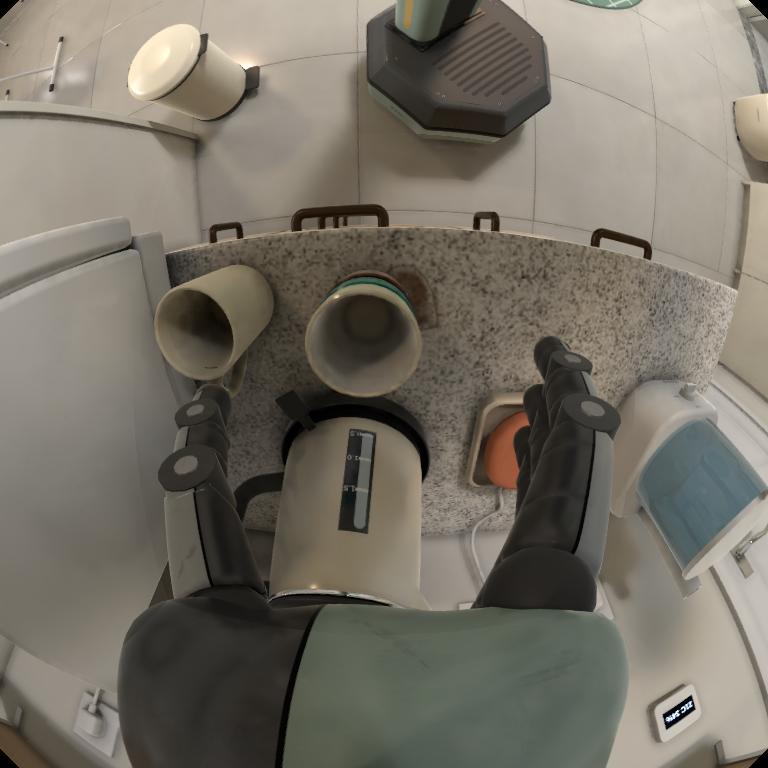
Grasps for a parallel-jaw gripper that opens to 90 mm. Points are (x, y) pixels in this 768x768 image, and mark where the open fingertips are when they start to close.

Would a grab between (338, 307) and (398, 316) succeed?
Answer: No

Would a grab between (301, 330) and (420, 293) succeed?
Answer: Yes

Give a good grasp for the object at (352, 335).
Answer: [[315, 303], [421, 321]]

